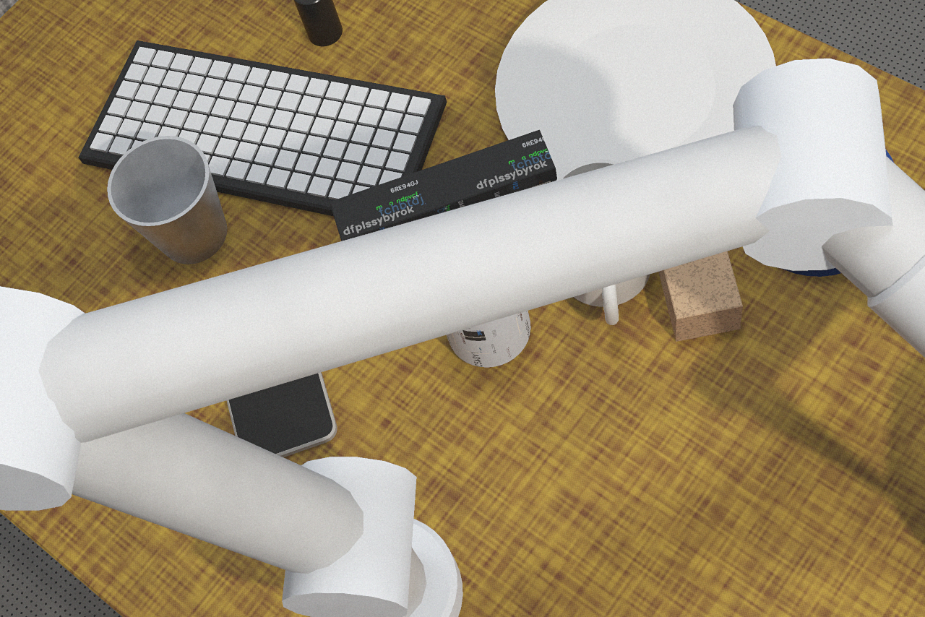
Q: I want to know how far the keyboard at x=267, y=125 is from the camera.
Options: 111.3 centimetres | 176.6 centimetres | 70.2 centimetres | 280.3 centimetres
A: 111.3 centimetres
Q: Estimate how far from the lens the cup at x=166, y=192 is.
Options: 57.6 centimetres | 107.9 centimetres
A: 107.9 centimetres
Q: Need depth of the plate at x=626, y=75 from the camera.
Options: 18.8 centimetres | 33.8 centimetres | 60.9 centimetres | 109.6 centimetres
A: 109.6 centimetres
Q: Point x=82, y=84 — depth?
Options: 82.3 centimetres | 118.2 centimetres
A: 118.2 centimetres
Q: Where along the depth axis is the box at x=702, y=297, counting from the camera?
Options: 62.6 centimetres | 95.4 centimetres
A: 95.4 centimetres
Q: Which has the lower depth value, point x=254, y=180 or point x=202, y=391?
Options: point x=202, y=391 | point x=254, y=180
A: point x=202, y=391
